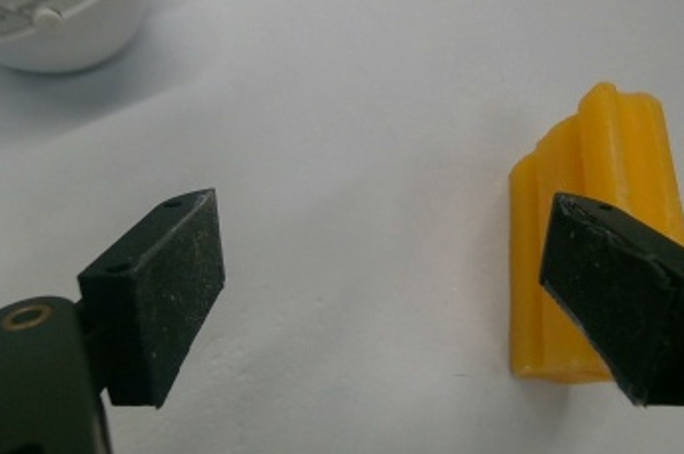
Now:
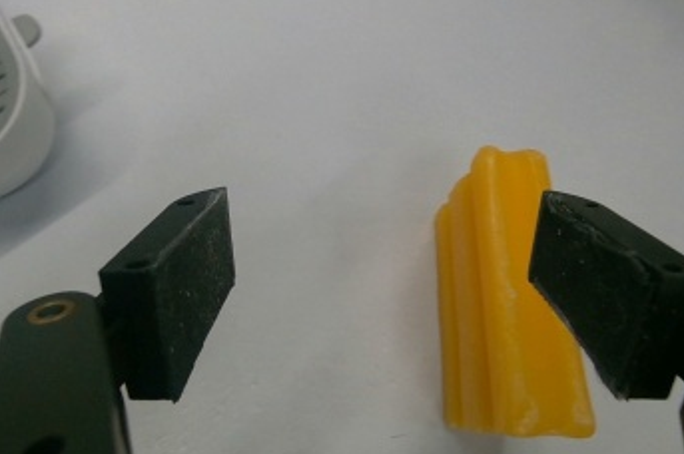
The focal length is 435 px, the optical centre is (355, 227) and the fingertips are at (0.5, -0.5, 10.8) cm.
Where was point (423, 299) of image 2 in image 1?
[495, 247]
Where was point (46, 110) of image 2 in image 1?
out of view
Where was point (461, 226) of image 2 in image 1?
[558, 168]
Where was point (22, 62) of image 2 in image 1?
out of view
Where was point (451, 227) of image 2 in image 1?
[537, 176]
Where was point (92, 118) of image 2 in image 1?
[176, 18]
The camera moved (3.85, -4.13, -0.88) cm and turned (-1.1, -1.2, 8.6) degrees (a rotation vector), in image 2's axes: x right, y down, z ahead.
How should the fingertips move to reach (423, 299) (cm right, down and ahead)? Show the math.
Same point in image 1: (495, 247)
Lens distortion: small
With the camera's turn undone = (495, 247) rotated by (1.1, 1.2, -8.6) degrees = (506, 217)
Disparity in x = 506 - 423 = 83 px
Pixels from centre = 506 - 355 = 151 px
Depth = (focal length * move right - pixels from centre * move ahead) / disparity = (435 * 3.85 - 151 * (-0.88)) / 83 = (1674.75 - (-132.88)) / 83 = 1807.63 / 83 = 21.8 cm
Right of the camera = (x - centre x) * depth / focal length = (423 - 355) * 21.8 / 435 = 3.4 cm
Down from the camera = (y - centre y) * depth / focal length = (299 - 227) * 21.8 / 435 = 3.6 cm
Offset = (right, down, depth) - fingertips = (3.4, 3.6, 21.8) - (0.5, -0.5, 10.8) = (2.9, 4.1, 11.0) cm
If I closed now, would that point be between the fingertips? no
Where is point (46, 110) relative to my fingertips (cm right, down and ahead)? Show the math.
Same point in image 1: out of view, so can't triangulate
Depth: about 19.6 cm
Right of the camera: about -14.1 cm
Down from the camera: about -5.3 cm
Offset = (right, down, depth) - fingertips = (-14.1, -5.3, 19.6) - (0.5, -0.5, 10.8) = (-14.6, -4.8, 8.8) cm
If I closed now, would that point be between the fingertips? no
